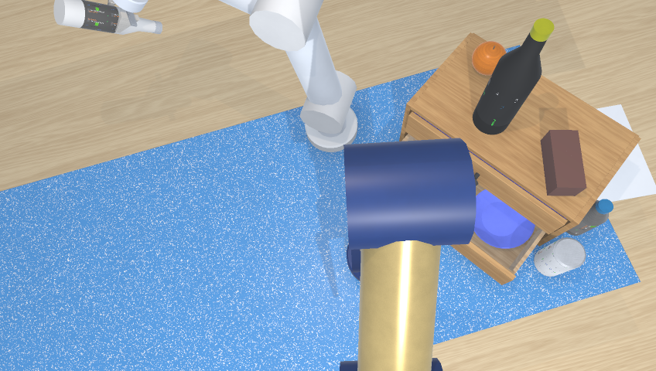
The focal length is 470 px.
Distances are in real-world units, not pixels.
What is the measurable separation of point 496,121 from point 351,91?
0.33 meters

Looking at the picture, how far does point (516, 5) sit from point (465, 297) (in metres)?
1.60

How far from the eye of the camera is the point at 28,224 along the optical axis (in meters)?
1.20

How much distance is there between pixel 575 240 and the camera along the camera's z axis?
0.98m

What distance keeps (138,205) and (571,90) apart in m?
1.76

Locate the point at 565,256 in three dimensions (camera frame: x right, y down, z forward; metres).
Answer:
(0.494, 0.147, 0.974)

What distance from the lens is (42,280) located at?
1.15 meters

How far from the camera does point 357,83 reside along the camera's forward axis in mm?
2047

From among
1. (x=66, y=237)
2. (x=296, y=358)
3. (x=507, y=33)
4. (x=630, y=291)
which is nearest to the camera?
(x=296, y=358)

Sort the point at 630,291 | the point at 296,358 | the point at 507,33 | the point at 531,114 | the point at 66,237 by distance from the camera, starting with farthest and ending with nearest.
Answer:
1. the point at 507,33
2. the point at 630,291
3. the point at 66,237
4. the point at 296,358
5. the point at 531,114

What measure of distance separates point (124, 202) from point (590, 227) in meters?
1.12

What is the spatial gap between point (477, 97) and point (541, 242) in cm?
36.9

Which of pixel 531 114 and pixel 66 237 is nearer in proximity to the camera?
pixel 531 114

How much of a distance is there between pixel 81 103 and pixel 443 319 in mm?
1845

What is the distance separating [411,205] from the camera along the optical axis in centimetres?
41.9

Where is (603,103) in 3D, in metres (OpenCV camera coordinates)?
(1.147, -0.343, 1.945)

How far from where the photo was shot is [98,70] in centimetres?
215.1

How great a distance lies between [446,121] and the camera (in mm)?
994

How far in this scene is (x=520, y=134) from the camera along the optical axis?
3.198ft

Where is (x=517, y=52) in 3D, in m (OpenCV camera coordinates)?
(0.313, -0.219, 0.771)

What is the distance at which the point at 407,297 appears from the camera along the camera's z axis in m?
0.46

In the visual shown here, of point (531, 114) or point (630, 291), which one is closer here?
point (531, 114)

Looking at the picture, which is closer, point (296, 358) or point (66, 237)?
point (296, 358)
